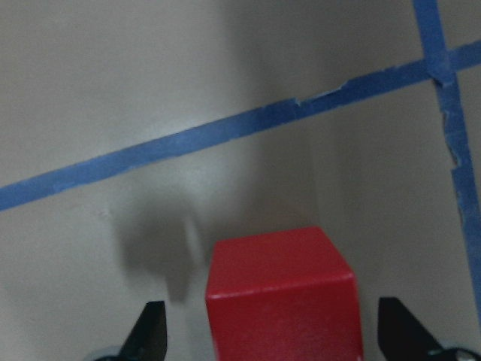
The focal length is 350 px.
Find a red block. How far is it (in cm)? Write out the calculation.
Location: (281, 295)
Edges: (207, 305), (356, 292)
Apparent span = sqrt((356 - 207)^2 + (305 - 292)^2) = 150 px
Actual span: about 4.9 cm
Depth = focal length * actual span / apparent span = 350 * 4.9 / 150 = 11.4 cm
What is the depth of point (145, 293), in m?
0.16
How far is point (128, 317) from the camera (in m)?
0.17
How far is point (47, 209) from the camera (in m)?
0.15
